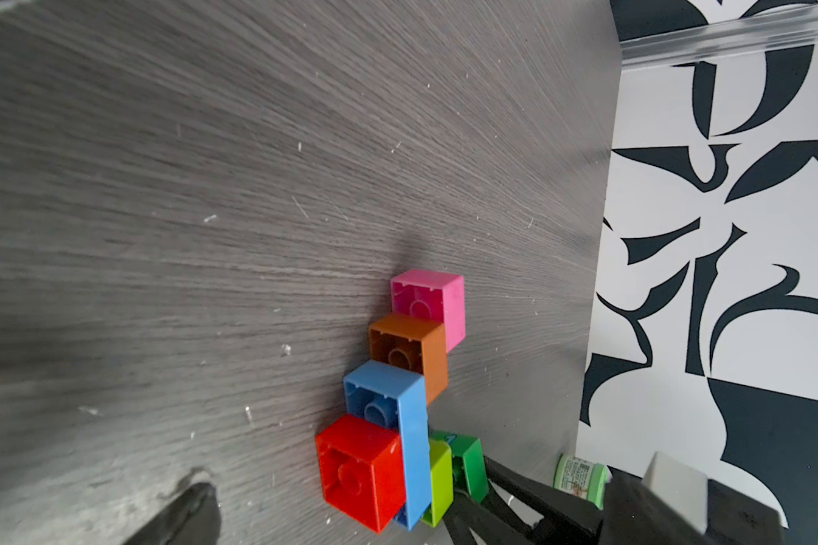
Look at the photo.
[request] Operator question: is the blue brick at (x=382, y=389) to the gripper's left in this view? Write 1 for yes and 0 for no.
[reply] 1
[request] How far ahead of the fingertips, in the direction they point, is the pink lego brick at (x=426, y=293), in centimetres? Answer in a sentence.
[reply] Moving straight along its axis, the tool tip reaches the level of the pink lego brick at (x=426, y=293) after 10.3cm.
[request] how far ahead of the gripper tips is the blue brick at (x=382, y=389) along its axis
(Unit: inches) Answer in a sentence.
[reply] Ignoring sideways offset, the blue brick at (x=382, y=389) is ahead of the fingertips along the tool axis by 2.7in.
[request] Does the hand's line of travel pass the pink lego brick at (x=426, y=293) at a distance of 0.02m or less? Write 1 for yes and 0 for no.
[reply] 1
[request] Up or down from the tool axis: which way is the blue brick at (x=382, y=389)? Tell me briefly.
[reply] Go down.
